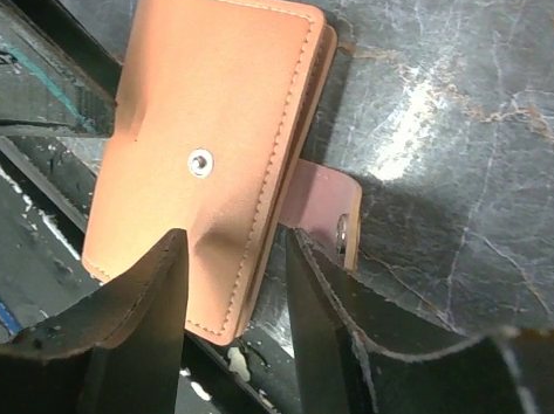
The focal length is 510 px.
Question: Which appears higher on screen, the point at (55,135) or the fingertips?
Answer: The point at (55,135).

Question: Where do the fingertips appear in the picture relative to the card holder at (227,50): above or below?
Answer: Below.

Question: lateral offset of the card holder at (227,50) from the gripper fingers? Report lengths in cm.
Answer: 0.3 centimeters to the left.

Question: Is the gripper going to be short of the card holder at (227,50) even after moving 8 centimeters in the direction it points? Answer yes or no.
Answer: No.

